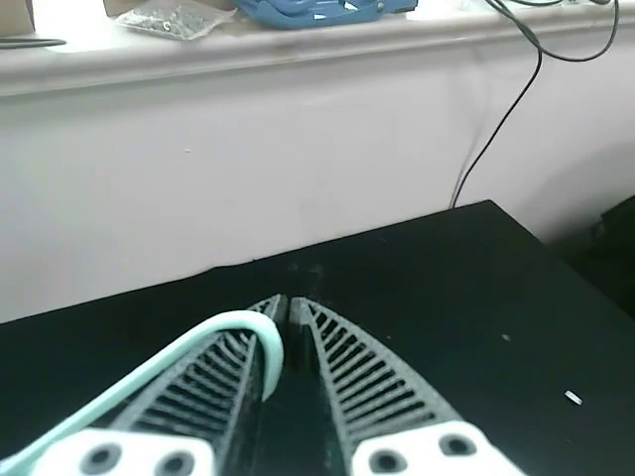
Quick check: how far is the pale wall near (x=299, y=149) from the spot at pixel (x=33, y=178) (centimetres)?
25.6 cm
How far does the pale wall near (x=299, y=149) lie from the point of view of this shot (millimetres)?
503 mm
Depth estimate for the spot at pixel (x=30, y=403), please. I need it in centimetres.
41.3 cm
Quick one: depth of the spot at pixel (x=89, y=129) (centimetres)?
39.3 cm
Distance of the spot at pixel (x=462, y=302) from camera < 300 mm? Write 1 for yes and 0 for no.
0
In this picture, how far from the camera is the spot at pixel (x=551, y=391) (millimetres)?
424 mm
